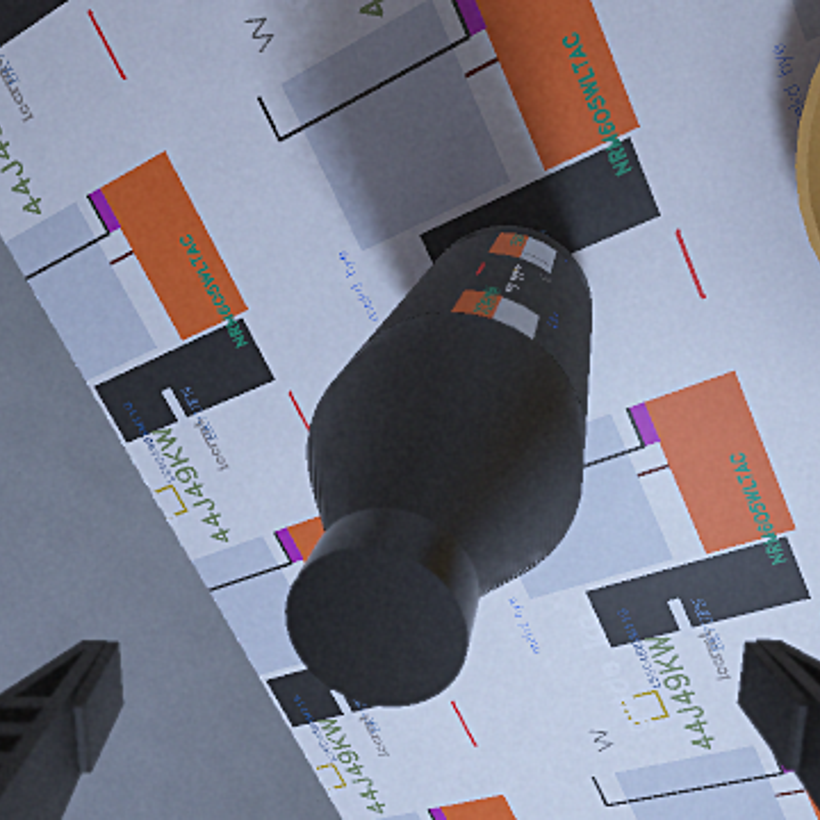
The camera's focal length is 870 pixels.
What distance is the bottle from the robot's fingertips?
About 1.6 inches.
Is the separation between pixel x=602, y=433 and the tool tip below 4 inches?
No
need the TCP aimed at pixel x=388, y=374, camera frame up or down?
Up in the wrist-cam view.
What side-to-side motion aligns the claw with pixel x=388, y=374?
Best guess: 0.2 inches left.
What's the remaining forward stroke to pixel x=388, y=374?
Approx. 2.3 inches.
